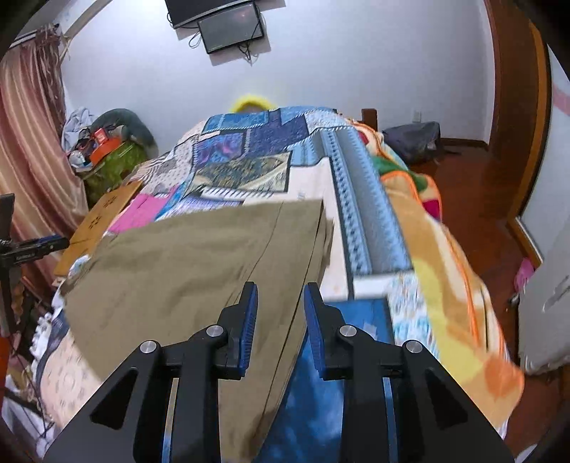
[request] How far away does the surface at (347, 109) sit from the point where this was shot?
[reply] Approx. 135.4 cm.
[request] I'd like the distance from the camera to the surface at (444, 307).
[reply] Approx. 19.8 cm.
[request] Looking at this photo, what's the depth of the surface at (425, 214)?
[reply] Approx. 28.8 cm.
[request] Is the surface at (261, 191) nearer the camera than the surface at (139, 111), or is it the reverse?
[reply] The surface at (261, 191).
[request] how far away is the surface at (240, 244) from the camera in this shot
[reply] Approx. 28.6 cm.
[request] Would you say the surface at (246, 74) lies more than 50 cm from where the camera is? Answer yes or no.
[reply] Yes.
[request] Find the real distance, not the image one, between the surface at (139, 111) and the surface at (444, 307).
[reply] Approx. 206.6 cm.
